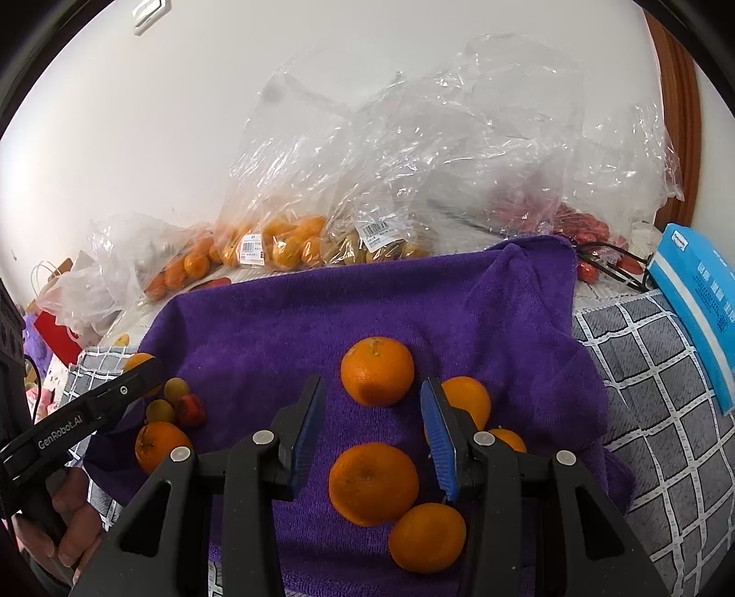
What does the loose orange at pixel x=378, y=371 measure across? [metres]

That'd be about 0.042 metres.

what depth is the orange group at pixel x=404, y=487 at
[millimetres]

Roughly 102 millimetres.

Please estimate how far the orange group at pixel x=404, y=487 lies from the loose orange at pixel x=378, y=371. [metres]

Looks like 0.063 metres.

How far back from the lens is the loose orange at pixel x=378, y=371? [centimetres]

Approximately 14.8 centimetres.

